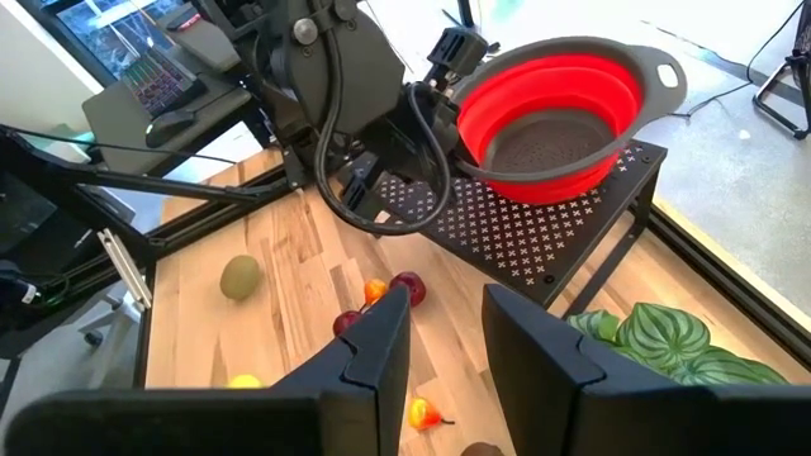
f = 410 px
1. To set a cup down right next to the kiwi @ (241, 272), which side of the image should it go on, right or left?
left
2. Which sideways nudge to the dark red fruit @ (418, 284) is the risky one with the kiwi @ (241, 272) nearby, right or left from the camera's view?
left
